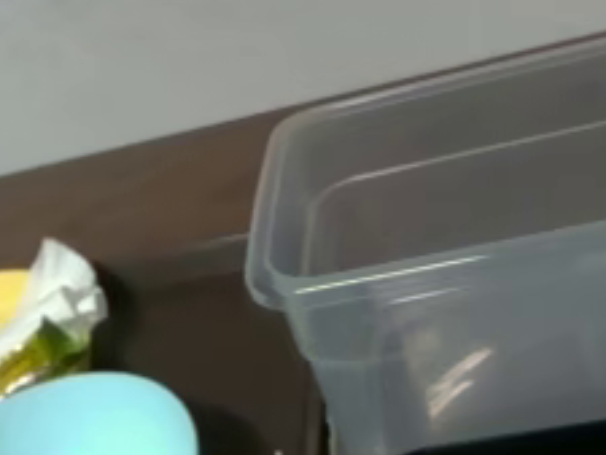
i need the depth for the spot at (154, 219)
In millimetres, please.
Depth: 541 millimetres.
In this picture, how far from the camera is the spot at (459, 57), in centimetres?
Somewhere near 60.7 centimetres.
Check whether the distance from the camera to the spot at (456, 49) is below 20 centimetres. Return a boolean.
false
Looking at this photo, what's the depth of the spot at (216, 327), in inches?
Its depth is about 16.7 inches.
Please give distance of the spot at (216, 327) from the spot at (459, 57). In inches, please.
They're about 11.4 inches apart.
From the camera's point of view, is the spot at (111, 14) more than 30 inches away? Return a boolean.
false
